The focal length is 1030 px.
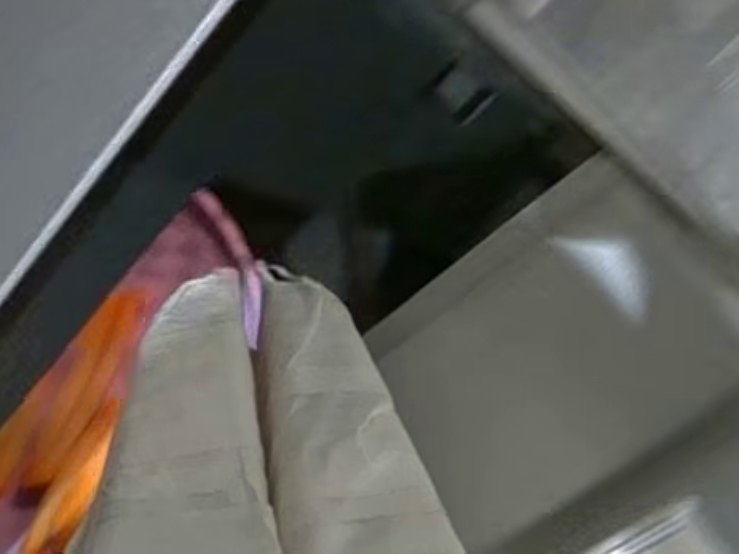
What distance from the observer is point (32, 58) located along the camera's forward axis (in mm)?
152

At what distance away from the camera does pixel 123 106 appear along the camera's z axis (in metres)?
0.144

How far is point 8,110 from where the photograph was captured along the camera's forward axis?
6.00 inches

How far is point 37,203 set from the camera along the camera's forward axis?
14.8 cm

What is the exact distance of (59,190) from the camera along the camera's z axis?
0.148m
